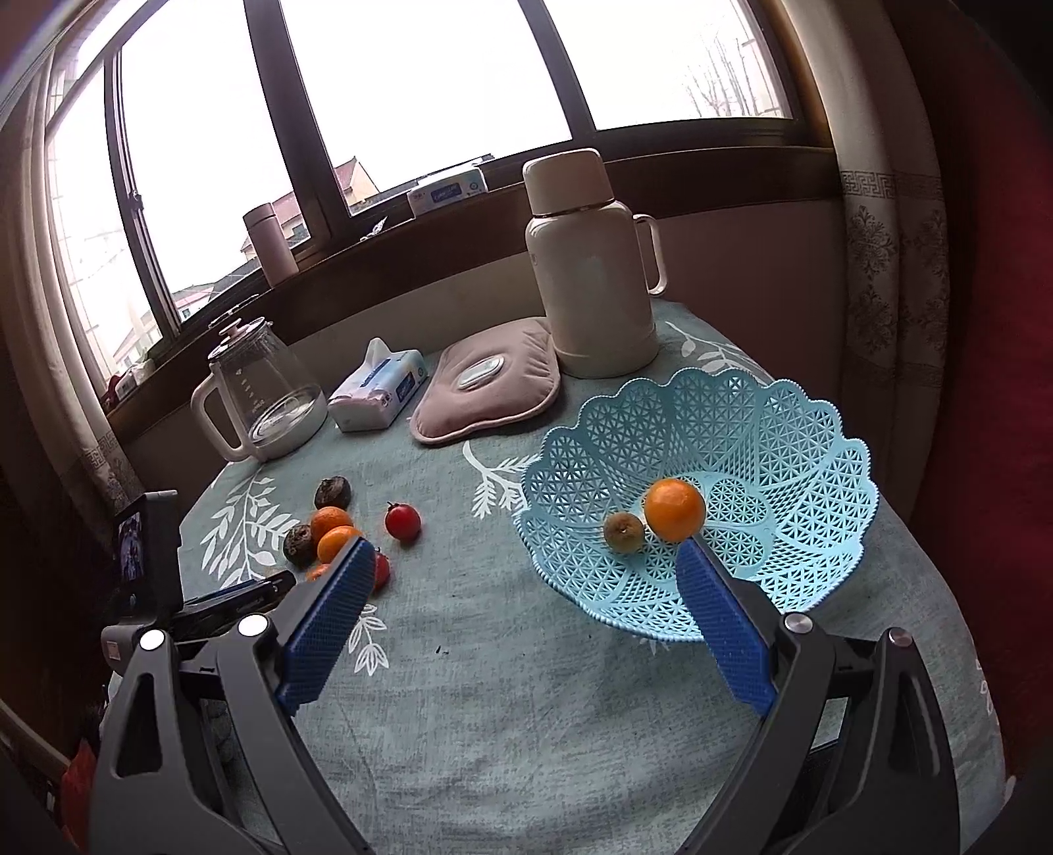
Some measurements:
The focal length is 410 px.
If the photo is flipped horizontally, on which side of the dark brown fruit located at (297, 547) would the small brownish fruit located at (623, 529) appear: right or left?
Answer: left
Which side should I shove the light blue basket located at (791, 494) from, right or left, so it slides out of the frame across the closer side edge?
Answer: left
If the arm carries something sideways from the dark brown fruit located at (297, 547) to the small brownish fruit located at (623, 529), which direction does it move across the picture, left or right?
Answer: right
